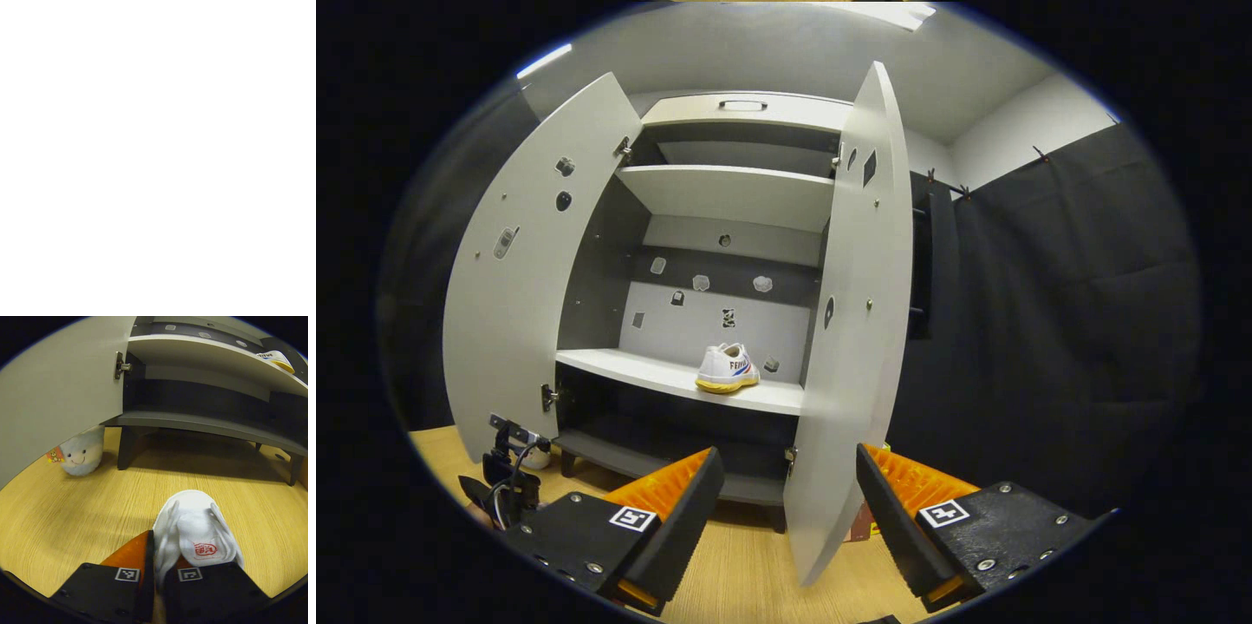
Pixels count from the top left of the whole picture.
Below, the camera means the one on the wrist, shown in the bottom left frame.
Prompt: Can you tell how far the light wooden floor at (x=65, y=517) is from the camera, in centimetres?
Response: 17.9 centimetres.

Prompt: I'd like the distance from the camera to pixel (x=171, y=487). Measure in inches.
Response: 9.8 inches.

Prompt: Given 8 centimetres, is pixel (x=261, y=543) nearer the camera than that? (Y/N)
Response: N.

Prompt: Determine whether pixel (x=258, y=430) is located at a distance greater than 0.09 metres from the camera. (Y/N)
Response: Y.

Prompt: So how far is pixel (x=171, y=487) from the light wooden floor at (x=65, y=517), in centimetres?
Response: 19.9 centimetres.

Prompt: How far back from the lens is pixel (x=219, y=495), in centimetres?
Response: 23.1 centimetres.

